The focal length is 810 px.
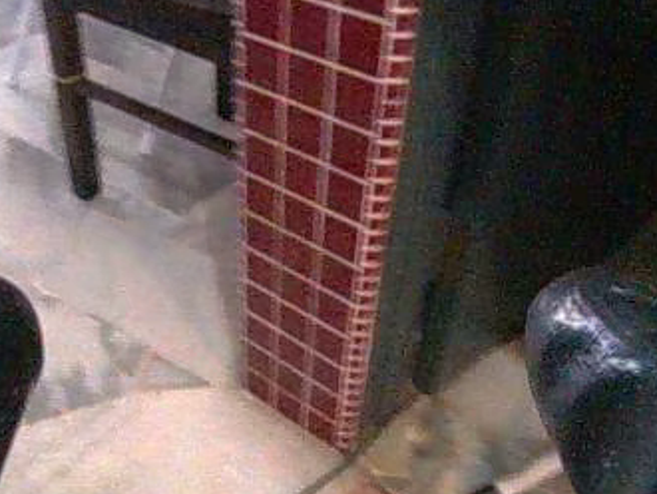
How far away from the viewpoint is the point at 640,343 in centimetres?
8.4

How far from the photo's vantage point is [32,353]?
9.2 cm

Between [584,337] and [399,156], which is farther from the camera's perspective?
[399,156]

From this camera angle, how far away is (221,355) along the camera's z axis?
1019 millimetres

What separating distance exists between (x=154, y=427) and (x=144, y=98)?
1.543 feet

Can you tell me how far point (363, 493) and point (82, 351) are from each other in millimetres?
392

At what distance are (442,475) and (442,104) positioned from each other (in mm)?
440

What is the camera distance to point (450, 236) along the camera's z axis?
85.0 centimetres

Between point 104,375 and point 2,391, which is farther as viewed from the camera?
point 104,375

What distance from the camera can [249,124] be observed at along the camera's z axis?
0.74 metres

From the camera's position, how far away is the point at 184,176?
128.9 cm

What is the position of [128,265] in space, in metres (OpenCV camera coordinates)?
(-0.284, 0.027, 1.125)

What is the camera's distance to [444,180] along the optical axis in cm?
78.6

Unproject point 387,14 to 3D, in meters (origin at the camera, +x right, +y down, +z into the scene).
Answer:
(0.040, -0.166, 0.596)

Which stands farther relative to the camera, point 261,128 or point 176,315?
point 176,315

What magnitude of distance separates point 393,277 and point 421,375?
0.23m

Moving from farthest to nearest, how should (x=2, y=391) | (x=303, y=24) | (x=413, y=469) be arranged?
1. (x=413, y=469)
2. (x=303, y=24)
3. (x=2, y=391)

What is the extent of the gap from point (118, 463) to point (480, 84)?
55.9cm

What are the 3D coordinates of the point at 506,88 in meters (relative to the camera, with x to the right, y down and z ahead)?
(0.153, -0.137, 0.736)

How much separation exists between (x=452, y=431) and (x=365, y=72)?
50.2 cm

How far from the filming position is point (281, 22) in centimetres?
65.7

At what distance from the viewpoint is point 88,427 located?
923 millimetres

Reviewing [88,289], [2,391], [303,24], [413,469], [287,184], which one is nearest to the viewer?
[2,391]
